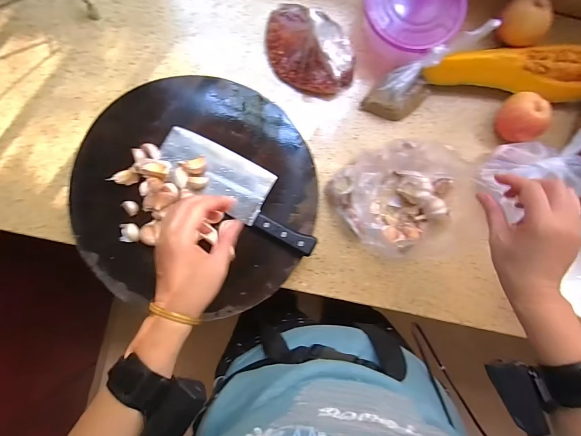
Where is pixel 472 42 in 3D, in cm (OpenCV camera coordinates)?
(27.6, -26.6, 52.1)

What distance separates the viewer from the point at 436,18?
0.552 meters

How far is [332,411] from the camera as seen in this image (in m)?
0.280

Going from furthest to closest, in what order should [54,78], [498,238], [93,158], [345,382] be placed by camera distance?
[54,78] → [93,158] → [498,238] → [345,382]

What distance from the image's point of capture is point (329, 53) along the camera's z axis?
0.488 meters

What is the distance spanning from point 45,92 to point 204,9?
0.299m

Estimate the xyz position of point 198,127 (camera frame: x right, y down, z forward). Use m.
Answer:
(-0.144, -0.141, 0.535)

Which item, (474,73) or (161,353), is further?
(474,73)

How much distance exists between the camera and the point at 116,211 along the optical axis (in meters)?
0.509

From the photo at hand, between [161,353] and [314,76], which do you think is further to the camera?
[314,76]

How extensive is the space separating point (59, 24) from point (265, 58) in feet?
1.142

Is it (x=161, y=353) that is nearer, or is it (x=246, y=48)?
(x=161, y=353)

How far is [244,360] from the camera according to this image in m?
0.453

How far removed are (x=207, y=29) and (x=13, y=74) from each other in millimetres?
327

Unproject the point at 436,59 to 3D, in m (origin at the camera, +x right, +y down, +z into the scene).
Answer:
(0.228, -0.246, 0.535)

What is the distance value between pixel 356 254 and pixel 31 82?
606mm

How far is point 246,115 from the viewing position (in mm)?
550

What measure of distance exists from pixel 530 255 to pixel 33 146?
27.82 inches

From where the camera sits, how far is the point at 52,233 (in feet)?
1.774

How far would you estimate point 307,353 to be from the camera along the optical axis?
39.4 centimetres

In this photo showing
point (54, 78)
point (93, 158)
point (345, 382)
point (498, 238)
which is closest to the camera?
point (345, 382)

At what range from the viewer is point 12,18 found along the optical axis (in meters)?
0.576

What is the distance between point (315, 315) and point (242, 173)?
78.8 centimetres
